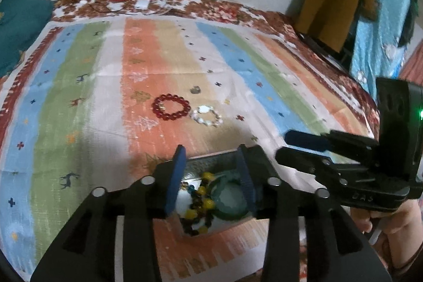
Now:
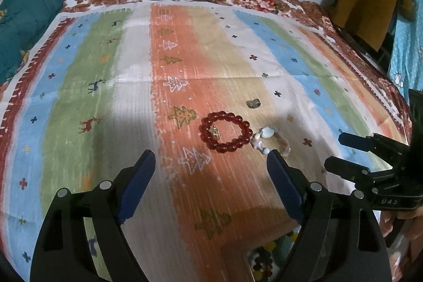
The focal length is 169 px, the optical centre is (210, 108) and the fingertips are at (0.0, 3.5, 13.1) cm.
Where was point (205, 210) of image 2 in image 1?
[150, 155]
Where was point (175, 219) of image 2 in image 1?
[128, 160]
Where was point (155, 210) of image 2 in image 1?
[115, 153]
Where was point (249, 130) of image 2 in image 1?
[188, 106]
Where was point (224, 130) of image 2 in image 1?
[170, 106]
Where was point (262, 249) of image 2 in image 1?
[194, 191]
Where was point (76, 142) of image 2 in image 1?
[66, 113]
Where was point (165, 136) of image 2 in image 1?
[128, 108]
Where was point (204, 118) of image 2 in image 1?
[155, 98]
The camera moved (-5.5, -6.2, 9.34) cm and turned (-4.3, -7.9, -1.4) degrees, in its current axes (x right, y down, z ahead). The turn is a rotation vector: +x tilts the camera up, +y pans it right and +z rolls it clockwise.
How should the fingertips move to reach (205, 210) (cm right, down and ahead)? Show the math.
In image 1: (150, 155)
Lens distortion: too large to triangulate
Estimated depth ≈ 16.3 cm
Right of the camera ≈ -0.6 cm
Down from the camera ≈ 11.4 cm
From the fingertips = (right, down, depth) - fingertips = (-0.6, 11.4, 16.3) - (0.0, 3.5, 13.1) = (-0.6, 7.9, 3.2) cm
Is that point where the fingertips would close? no
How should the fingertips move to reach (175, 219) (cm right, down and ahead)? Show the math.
In image 1: (128, 160)
Lens distortion: too large to triangulate
Estimated depth ≈ 14.9 cm
Right of the camera ≈ -3.8 cm
Down from the camera ≈ 11.9 cm
From the fingertips = (right, down, depth) - fingertips = (-3.8, 11.9, 14.9) - (0.0, 3.5, 13.1) = (-3.8, 8.4, 1.8) cm
Is that point where the fingertips would close? no
